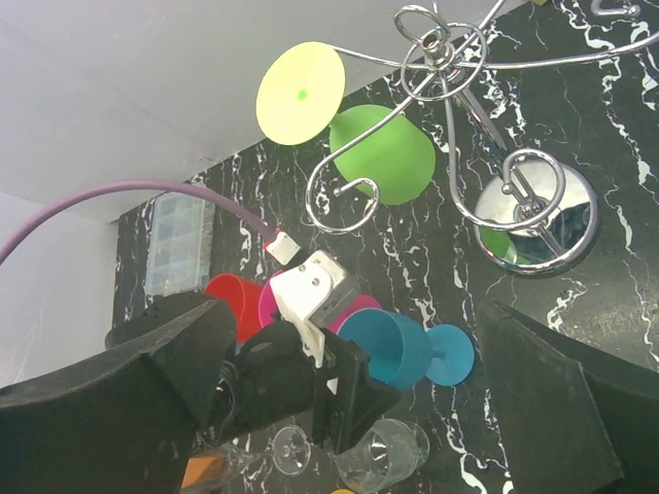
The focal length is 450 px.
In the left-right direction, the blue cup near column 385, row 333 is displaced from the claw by 3 centimetres to the right.
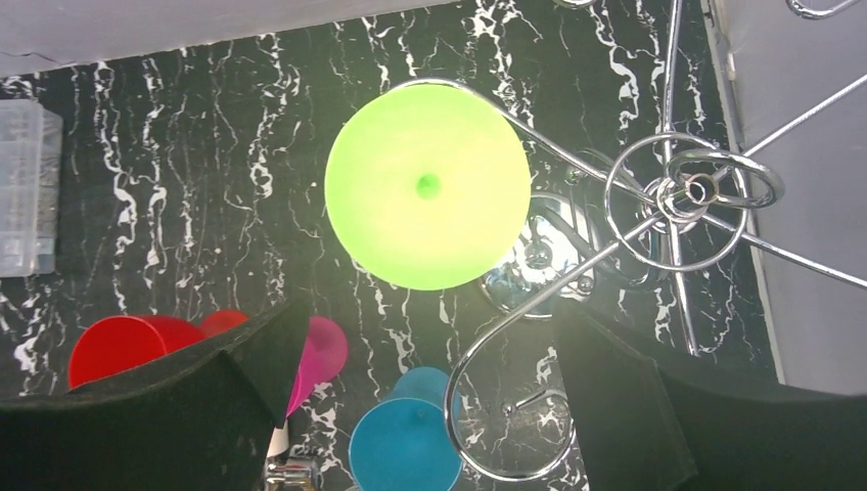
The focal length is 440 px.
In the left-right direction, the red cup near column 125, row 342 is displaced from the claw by 26 centimetres to the left.
